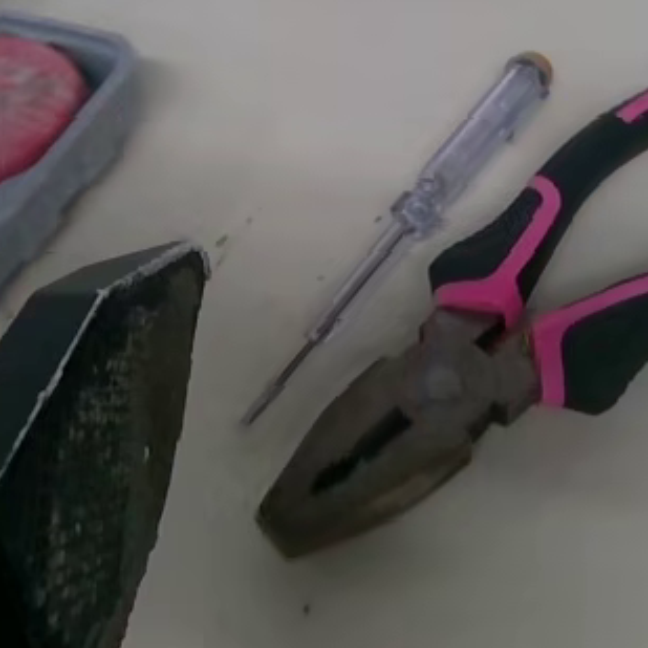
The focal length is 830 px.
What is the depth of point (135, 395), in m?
0.08
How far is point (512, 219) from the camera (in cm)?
19.2
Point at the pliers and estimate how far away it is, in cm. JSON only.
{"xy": [407, 422], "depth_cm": 15.9}
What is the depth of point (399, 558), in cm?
15.7
